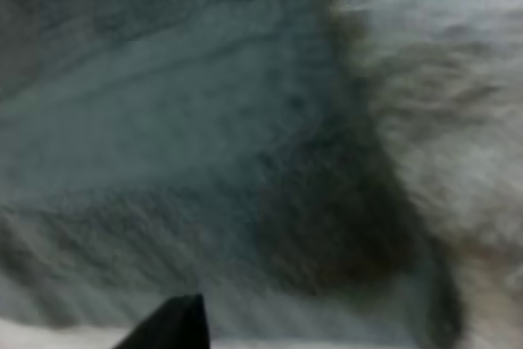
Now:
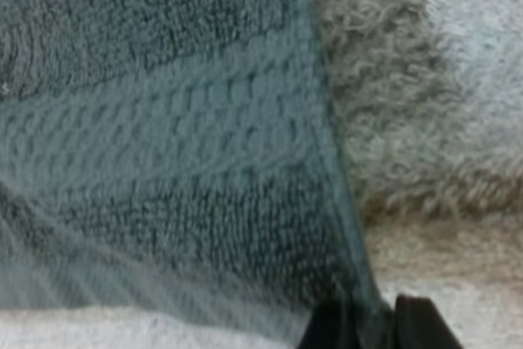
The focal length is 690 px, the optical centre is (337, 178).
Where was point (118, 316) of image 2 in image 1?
out of view
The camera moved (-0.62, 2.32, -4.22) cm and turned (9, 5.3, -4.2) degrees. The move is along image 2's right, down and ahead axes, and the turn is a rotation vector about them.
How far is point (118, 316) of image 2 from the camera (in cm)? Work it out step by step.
Same point in image 1: out of view, so can't triangulate
Estimated depth: about 18.4 cm
